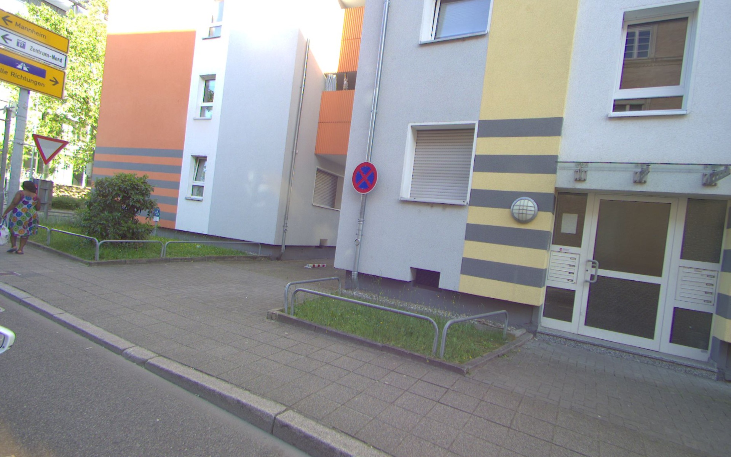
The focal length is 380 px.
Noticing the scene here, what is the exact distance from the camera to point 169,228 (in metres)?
14.0

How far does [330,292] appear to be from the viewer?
25.8 ft

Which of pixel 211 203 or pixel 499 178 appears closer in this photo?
pixel 499 178

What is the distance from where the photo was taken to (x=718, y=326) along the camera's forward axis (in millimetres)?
4991

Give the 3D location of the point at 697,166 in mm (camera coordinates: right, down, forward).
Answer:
(4282, -906, 4871)

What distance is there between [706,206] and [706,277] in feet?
3.07

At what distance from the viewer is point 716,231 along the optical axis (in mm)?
5096

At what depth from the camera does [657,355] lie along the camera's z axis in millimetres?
5143

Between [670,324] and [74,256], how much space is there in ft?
36.8

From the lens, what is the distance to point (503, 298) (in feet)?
19.6

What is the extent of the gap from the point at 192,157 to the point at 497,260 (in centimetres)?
1176

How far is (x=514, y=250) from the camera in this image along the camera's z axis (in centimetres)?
594

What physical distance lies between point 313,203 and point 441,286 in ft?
28.0

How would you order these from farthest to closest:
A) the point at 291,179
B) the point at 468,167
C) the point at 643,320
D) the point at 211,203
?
the point at 211,203 → the point at 291,179 → the point at 468,167 → the point at 643,320

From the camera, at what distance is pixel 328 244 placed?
1484cm

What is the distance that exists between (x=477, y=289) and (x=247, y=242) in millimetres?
8595

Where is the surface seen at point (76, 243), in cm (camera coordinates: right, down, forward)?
(-717, 11, 928)

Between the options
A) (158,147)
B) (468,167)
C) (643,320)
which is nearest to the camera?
(643,320)

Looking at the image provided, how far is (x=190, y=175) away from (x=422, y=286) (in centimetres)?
1045

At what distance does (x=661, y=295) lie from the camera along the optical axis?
5.29 metres

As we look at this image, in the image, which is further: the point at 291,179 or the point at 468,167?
the point at 291,179

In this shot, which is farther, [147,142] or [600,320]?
[147,142]

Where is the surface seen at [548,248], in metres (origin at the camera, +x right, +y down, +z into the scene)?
(2.75, 0.15, 5.70)
